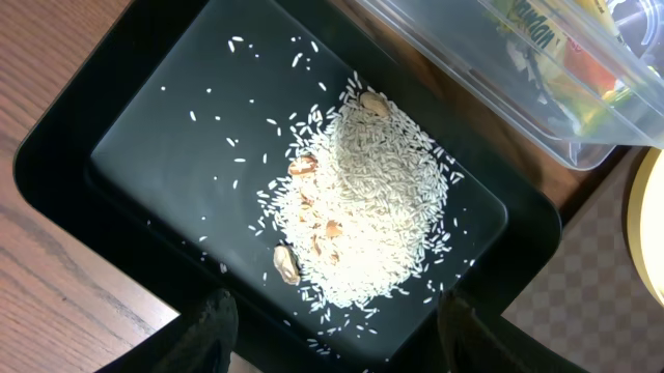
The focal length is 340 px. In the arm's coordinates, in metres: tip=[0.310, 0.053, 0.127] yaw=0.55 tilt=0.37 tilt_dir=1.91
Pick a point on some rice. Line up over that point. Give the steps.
Rice: at (362, 202)
Spot straight below the gripper: (317, 219)
Error right in the image ≈ 0.030 m
Error up in the image ≈ 0.011 m
Image right, in the arm's axes = (cos(yaw), sin(yaw)) = (cos(0.55), sin(0.55)) = (0.853, 0.523)
Image up, in the arm's axes = (-sin(yaw), cos(yaw)) = (-0.523, 0.853)
Move = error right · image right + error up · image up = 0.030 · (0.853, 0.523) + 0.011 · (-0.523, 0.853) = (0.020, 0.025) m
Goal = tip + move = (0.310, 0.053) + (0.020, 0.025) = (0.330, 0.078) m
Length of the move = √(0.020² + 0.025²) = 0.032 m
Lined up already (within 0.02 m)? 0.032 ≥ 0.02, so no
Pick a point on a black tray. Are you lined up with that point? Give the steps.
Black tray: at (145, 84)
Spot straight below the gripper: (317, 219)
Error right in the image ≈ -0.110 m
Error up in the image ≈ 0.087 m
Image right, in the arm's axes = (cos(yaw), sin(yaw)) = (cos(0.55), sin(0.55)) = (0.853, 0.523)
Image up, in the arm's axes = (-sin(yaw), cos(yaw)) = (-0.523, 0.853)
Move = error right · image right + error up · image up = -0.110 · (0.853, 0.523) + 0.087 · (-0.523, 0.853) = (-0.139, 0.017) m
Goal = tip + move = (0.310, 0.053) + (-0.139, 0.017) = (0.171, 0.070) m
Length of the move = √((-0.139)² + 0.017²) = 0.140 m
Lined up (within 0.02 m)? 0.140 ≥ 0.02, so no
